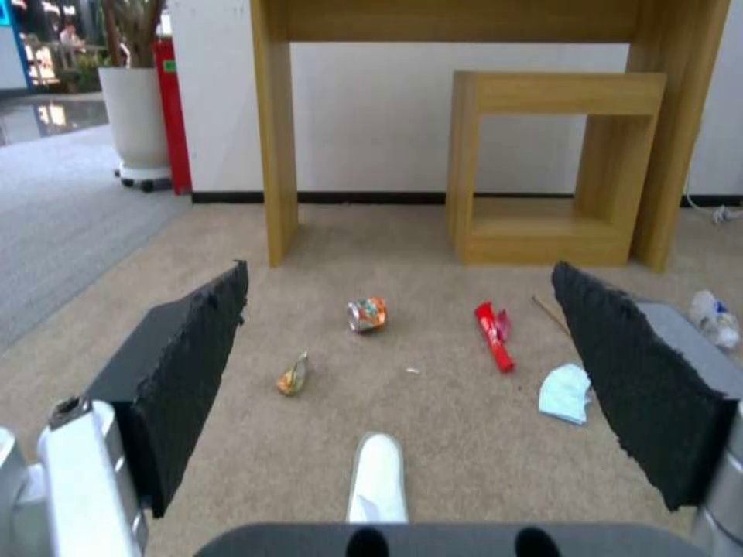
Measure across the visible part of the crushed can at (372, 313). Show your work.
True span ~ 10.2 cm
Opposite edges: (348, 318), (386, 311)
Span in the image = sqrt((386 - 348)**2 + (318 - 311)**2) = 39 px
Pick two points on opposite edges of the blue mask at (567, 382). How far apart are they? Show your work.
True span ~ 11.5 cm
Opposite edges: (560, 418), (571, 363)
Span in the image = sqrt((571 - 560)**2 + (418 - 363)**2) = 56 px
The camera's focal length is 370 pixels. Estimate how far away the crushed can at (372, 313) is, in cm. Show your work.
Depth = focal length * true span / span in the image = 370 * 10.2 / 39 = 96.8 cm
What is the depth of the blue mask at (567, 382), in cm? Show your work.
Depth = focal length * true span / span in the image = 370 * 11.5 / 56 = 76.0 cm
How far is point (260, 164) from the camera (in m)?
1.814
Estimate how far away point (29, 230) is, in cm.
156.2
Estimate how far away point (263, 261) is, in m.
1.331
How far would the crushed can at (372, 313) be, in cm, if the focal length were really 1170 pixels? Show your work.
Depth = focal length * true span / span in the image = 1170 * 10.2 / 39 = 306.0 cm
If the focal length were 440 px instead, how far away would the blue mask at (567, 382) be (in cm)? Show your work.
Depth = focal length * true span / span in the image = 440 * 11.5 / 56 = 90.4 cm
